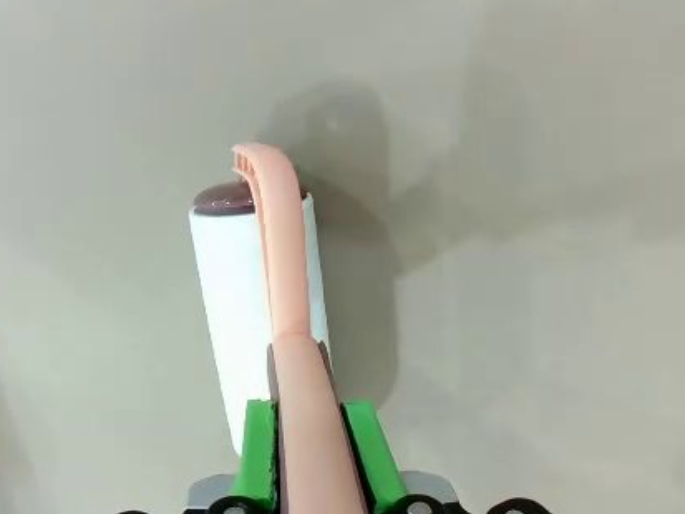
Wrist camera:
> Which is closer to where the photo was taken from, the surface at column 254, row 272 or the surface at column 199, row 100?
surface at column 254, row 272
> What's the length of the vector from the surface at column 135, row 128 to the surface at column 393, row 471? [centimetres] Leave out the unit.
19.7
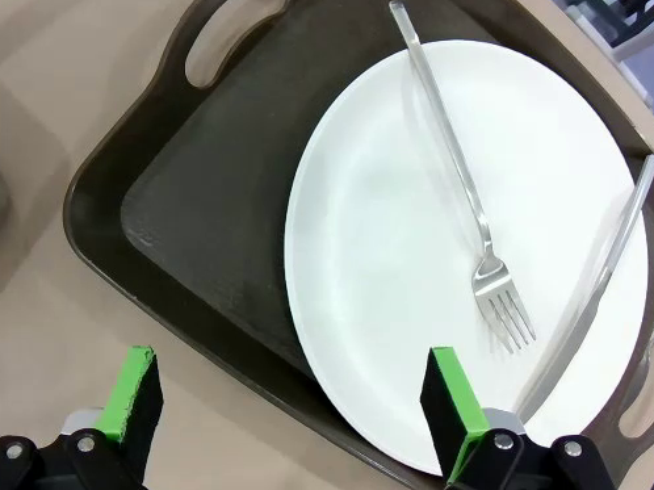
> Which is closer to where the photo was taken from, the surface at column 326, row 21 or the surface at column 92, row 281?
surface at column 92, row 281
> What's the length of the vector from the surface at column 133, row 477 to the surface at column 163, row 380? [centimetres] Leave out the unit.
16.2
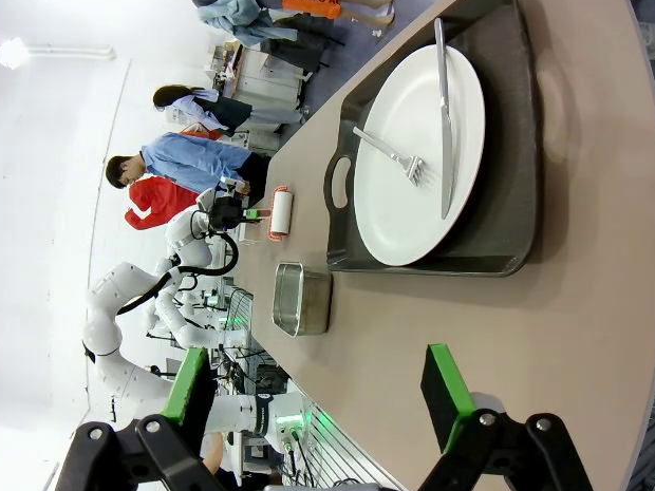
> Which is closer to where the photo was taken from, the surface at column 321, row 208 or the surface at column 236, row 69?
surface at column 321, row 208
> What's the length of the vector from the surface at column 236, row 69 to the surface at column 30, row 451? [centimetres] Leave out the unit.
535.1
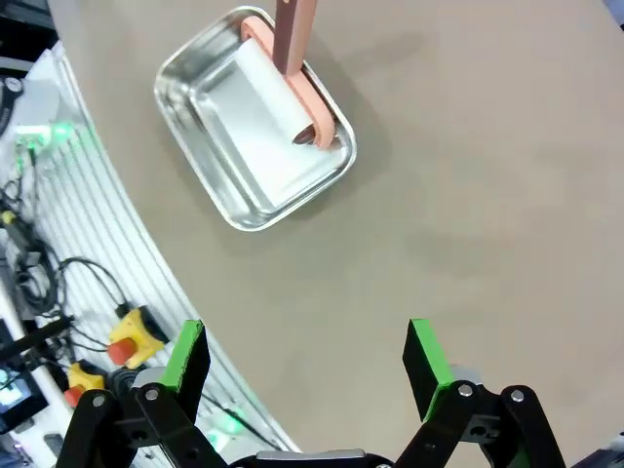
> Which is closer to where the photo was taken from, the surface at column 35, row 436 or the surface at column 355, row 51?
surface at column 355, row 51
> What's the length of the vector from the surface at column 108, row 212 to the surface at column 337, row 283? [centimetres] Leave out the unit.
44.9
